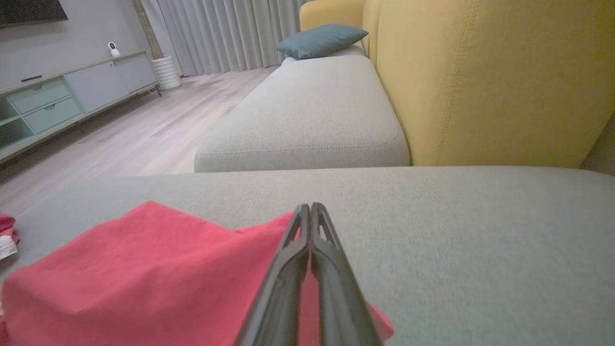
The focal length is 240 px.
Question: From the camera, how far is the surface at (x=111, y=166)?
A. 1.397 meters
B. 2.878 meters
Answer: A. 1.397 meters

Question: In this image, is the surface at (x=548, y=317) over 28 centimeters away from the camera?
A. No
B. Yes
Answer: A. No

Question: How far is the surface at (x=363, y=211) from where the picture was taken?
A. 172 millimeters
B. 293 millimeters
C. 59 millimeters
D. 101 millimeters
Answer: B. 293 millimeters

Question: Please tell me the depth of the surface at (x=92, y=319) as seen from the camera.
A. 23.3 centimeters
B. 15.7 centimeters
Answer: B. 15.7 centimeters

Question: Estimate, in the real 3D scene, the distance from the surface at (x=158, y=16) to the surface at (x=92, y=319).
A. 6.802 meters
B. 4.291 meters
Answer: B. 4.291 meters

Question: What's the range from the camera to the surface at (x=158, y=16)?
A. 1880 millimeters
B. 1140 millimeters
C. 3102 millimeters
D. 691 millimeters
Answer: C. 3102 millimeters

